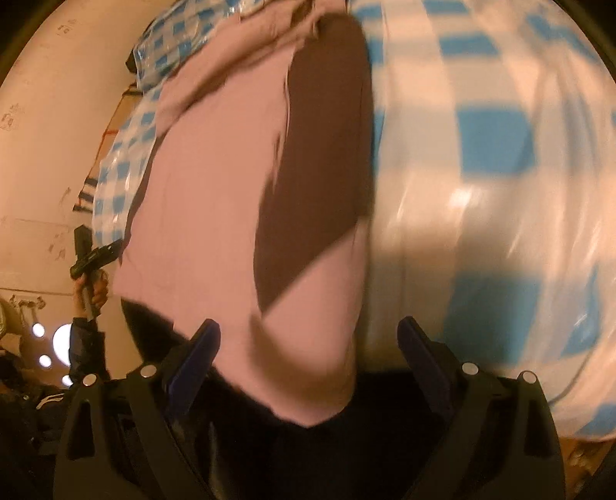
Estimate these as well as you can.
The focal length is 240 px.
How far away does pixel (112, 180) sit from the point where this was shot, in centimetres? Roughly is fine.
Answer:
55 centimetres.
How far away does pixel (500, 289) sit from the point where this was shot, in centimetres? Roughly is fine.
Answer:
11 centimetres.
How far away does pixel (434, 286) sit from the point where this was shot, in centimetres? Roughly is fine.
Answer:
13 centimetres.
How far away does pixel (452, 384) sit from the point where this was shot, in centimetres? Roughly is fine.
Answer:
6 centimetres.
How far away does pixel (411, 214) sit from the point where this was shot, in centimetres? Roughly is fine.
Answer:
14 centimetres.
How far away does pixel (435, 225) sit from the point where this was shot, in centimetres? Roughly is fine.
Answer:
13 centimetres.
